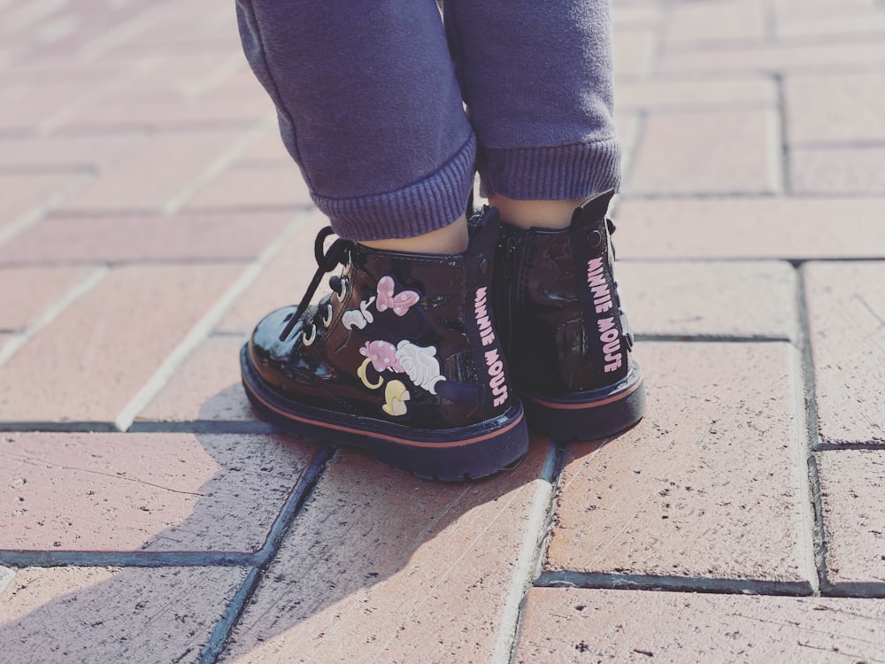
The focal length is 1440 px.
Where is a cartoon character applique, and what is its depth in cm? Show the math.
Position in the image: (391, 351)
Edge pixels: (379, 281), (407, 412)
Size in pixels = sqrt((407 - 379)^2 + (412 - 281)^2) = 134 px
Actual size: about 7.2 cm
Depth = focal length * actual size / size in pixels = 1440 * 7.2 / 134 = 77.4 cm
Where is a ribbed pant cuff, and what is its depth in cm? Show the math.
Position in the image: (406, 203)
Edge pixels: (335, 229), (472, 180)
Size in pixels = sqrt((472 - 335)^2 + (229 - 180)^2) = 145 px
Actual size: about 7.3 cm
Depth = focal length * actual size / size in pixels = 1440 * 7.3 / 145 = 72.5 cm
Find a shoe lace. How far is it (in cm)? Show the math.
Position in the image: (323, 268)
Edge pixels: (285, 340), (339, 237)
Size in pixels = sqrt((339 - 285)^2 + (340 - 237)^2) = 116 px
Actual size: about 6.5 cm
Depth = focal length * actual size / size in pixels = 1440 * 6.5 / 116 = 80.7 cm
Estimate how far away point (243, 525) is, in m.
0.773
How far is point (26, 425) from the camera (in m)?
0.896
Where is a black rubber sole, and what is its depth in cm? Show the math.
Position in the image: (396, 439)
Edge pixels: (253, 405), (519, 458)
Size in pixels = sqrt((519 - 253)^2 + (458 - 405)^2) = 271 px
Actual size: about 14.7 cm
Depth = focal length * actual size / size in pixels = 1440 * 14.7 / 271 = 78.1 cm
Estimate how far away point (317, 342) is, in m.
0.820
